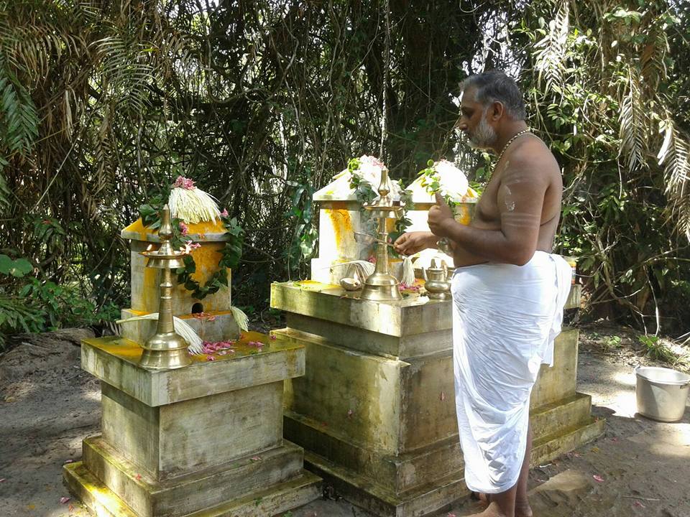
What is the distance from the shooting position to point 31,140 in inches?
183

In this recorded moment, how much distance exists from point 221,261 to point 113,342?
659 millimetres

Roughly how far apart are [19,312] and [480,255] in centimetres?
439

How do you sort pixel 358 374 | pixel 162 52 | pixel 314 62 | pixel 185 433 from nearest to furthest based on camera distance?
pixel 185 433 < pixel 358 374 < pixel 162 52 < pixel 314 62

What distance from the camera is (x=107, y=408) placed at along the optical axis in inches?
113

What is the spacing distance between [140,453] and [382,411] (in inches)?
44.7

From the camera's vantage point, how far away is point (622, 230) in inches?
255

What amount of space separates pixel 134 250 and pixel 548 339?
6.47 ft

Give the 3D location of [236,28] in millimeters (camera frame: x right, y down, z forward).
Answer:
(-1128, -2402, 6160)

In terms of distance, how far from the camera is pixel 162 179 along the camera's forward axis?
5.97 metres

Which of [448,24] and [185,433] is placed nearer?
[185,433]

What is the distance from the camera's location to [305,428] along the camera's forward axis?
3.28 m

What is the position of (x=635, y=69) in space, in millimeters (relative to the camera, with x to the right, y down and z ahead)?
(2593, -1693, 5281)

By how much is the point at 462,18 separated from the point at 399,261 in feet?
13.3

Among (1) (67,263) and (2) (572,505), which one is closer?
(2) (572,505)

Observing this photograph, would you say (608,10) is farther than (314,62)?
No

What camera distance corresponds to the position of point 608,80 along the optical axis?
5.47m

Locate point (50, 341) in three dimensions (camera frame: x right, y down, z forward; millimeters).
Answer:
(-2552, 720, 5121)

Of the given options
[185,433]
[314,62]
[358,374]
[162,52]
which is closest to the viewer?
[185,433]

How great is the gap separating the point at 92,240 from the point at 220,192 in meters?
1.54

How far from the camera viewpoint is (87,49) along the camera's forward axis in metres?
4.77

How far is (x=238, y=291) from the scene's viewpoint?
6906mm

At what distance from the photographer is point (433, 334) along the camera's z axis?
308cm
